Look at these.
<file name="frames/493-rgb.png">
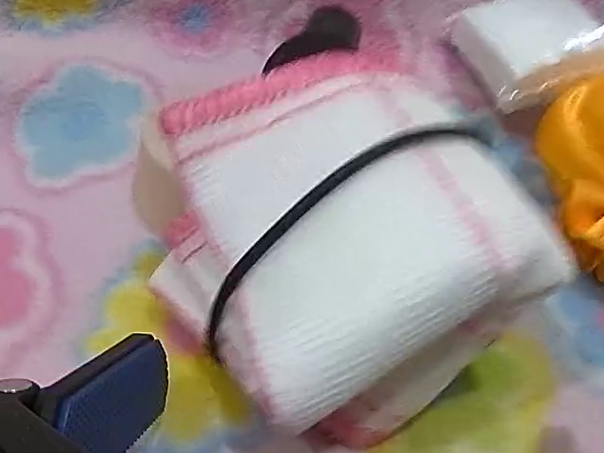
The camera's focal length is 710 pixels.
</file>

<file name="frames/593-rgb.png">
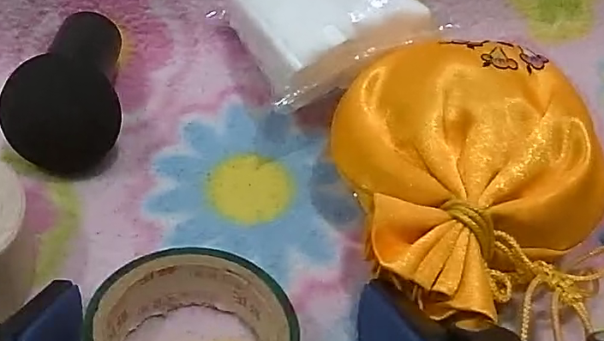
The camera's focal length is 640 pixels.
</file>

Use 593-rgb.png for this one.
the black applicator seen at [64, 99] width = 3.5 centimetres
